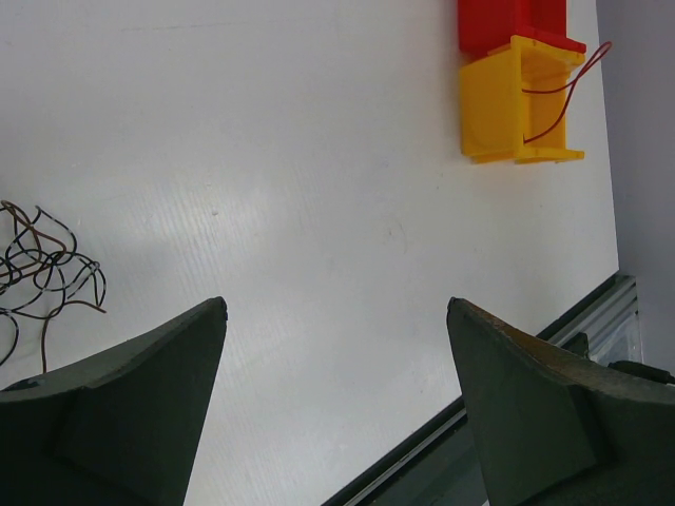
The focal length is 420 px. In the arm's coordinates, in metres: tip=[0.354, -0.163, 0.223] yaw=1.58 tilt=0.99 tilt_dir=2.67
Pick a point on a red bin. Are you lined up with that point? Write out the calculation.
Red bin: at (488, 21)
Going straight down, the gripper lands at: (184, 271)
Error right in the picture ≈ 0.300 m
Error up in the picture ≈ 0.253 m
Picture right, in the arm's axes = (cos(yaw), sin(yaw)) = (cos(1.58), sin(1.58)) = (-0.009, 1.000)
Picture up, in the arm's axes = (-sin(yaw), cos(yaw)) = (-1.000, -0.009)
Move = error right × picture right + error up × picture up = 0.300 × (-0.009, 1.000) + 0.253 × (-1.000, -0.009) = (-0.256, 0.298) m
Target = tip + move = (0.354, -0.163) + (-0.256, 0.298) = (0.098, 0.135) m
Length of the move = √((-0.256)² + 0.298²) = 0.393 m
Lined up (within 0.02 m)? 0.393 ≥ 0.02, so no
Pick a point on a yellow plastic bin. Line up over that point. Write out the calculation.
Yellow plastic bin: at (502, 116)
Going straight down, the gripper lands at: (184, 271)
Error right in the picture ≈ 0.306 m
Error up in the picture ≈ 0.151 m
Picture right, in the arm's axes = (cos(yaw), sin(yaw)) = (cos(1.58), sin(1.58)) = (-0.009, 1.000)
Picture up, in the arm's axes = (-sin(yaw), cos(yaw)) = (-1.000, -0.009)
Move = error right × picture right + error up × picture up = 0.306 × (-0.009, 1.000) + 0.151 × (-1.000, -0.009) = (-0.154, 0.305) m
Target = tip + move = (0.354, -0.163) + (-0.154, 0.305) = (0.200, 0.142) m
Length of the move = √((-0.154)² + 0.305²) = 0.342 m
Lined up before the move (within 0.02 m)? 0.342 ≥ 0.02, so no
